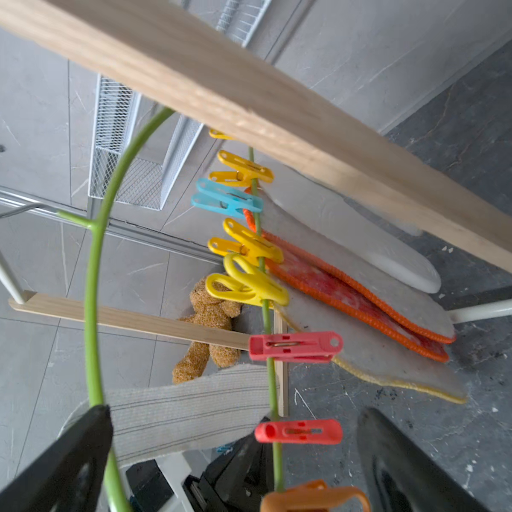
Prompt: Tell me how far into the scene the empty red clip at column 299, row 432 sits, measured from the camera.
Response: 0.162m

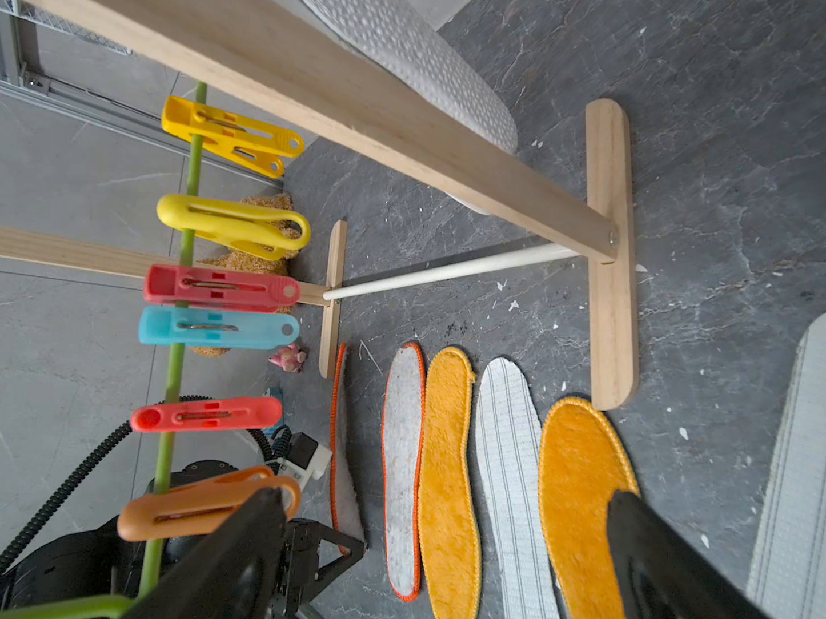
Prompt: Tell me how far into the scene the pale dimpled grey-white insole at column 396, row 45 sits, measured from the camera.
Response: 0.259m

